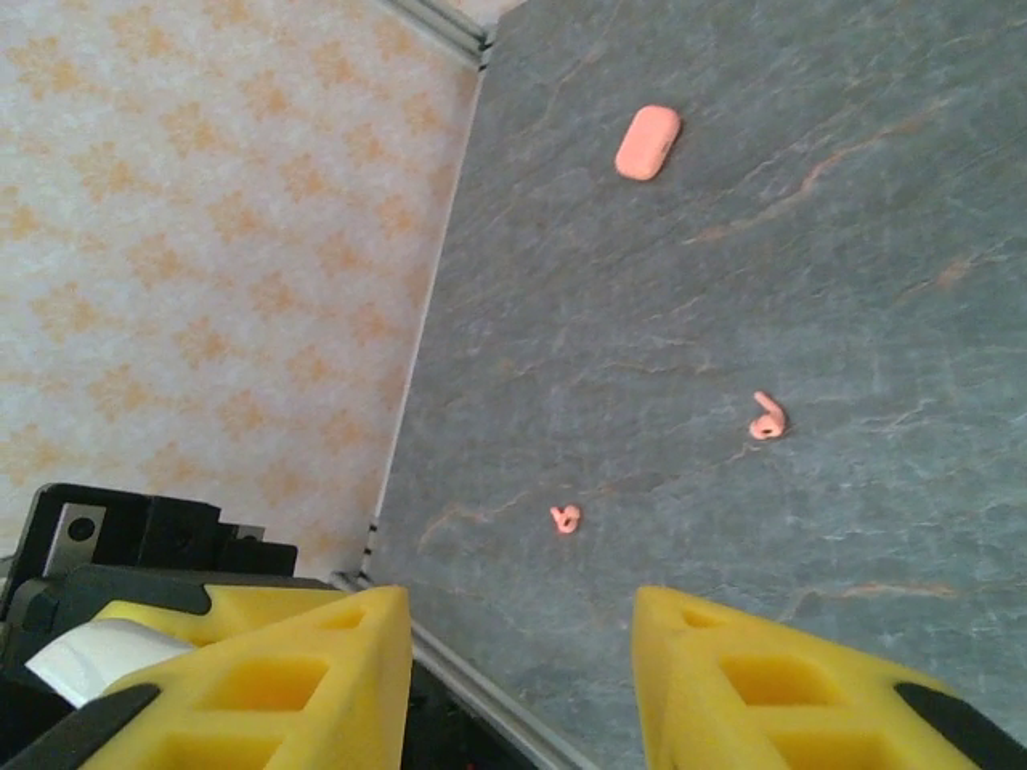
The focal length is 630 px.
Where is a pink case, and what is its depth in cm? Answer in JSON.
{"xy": [653, 129], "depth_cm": 50.6}
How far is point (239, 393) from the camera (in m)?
0.718
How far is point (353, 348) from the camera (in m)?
0.800
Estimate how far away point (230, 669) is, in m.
0.068
